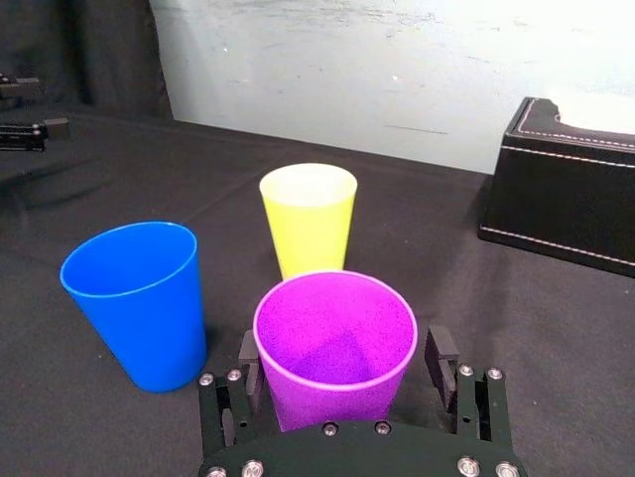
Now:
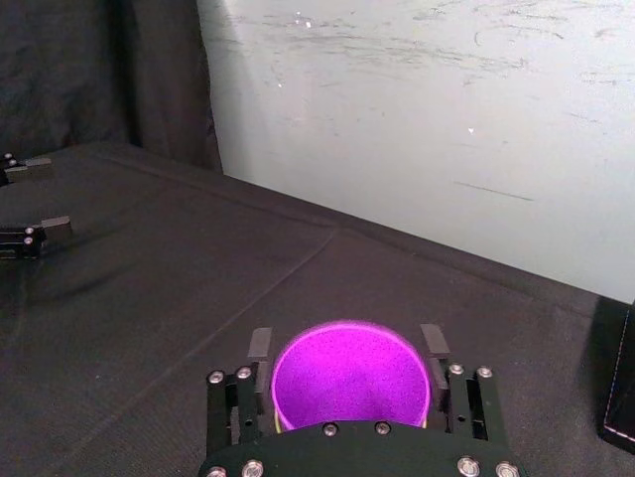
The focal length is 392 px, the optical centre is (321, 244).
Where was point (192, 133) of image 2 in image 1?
[145, 95]
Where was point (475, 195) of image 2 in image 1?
[402, 135]
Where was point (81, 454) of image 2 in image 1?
hidden
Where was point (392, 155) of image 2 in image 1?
[331, 106]
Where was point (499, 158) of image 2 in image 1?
[419, 100]
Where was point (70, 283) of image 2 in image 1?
[60, 195]
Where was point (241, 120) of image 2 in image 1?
[190, 86]
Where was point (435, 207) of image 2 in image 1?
[370, 150]
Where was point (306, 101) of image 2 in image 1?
[251, 63]
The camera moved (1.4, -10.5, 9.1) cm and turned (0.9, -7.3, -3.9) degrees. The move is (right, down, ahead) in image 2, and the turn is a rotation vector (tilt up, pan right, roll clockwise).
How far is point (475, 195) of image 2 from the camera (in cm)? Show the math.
Match in image 1: (402, 135)
Lens distortion: small
Corrected for the turn = (402, 135) rotated by (-0.9, 7.3, 3.9) degrees = (463, 145)
Shift in y = 145 − 195 = -50 px
Pixels from centre = 145 − 244 = -99 px
Depth = (focal length × move down − pixels from centre × move ahead) / shift = (392 × (-10.5) − (-99) × 9.1) / (-50) = (-4116 − (-900.9)) / (-50) = -3215.1 / (-50) = 64.3 cm
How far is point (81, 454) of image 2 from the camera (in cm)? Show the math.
Match in image 1: hidden, so can't triangulate
Depth ≈ 23.5 cm
